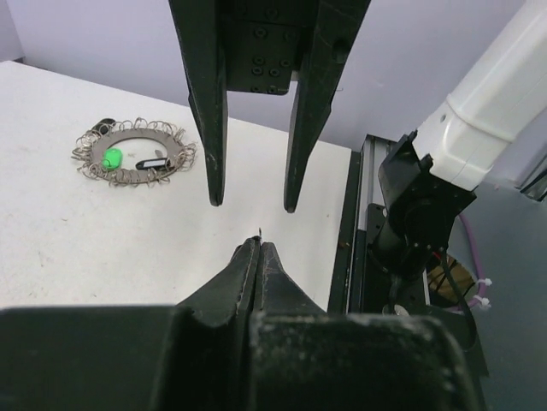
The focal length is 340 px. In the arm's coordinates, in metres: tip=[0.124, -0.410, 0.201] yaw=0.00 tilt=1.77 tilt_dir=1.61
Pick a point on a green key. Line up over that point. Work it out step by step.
Green key: at (113, 156)
Going straight down, the gripper lands at: (229, 409)
Error right in the image ~ -0.199 m
Error up in the image ~ 0.300 m
Image right, in the arm's axes = (cos(yaw), sin(yaw)) = (cos(0.00), sin(0.00)) = (1.000, 0.000)
Image up, in the arm's axes = (-sin(yaw), cos(yaw)) = (0.000, 1.000)
Move = error right * image right + error up * image up = -0.199 * (1.000, 0.000) + 0.300 * (0.000, 1.000) = (-0.199, 0.300) m
Goal = tip + move = (0.124, -0.410) + (-0.199, 0.300) = (-0.075, -0.110) m
Length of the move = sqrt((-0.199)**2 + 0.300**2) = 0.360 m
Lined up before the move (within 0.02 m)? 0.360 >= 0.02, so no
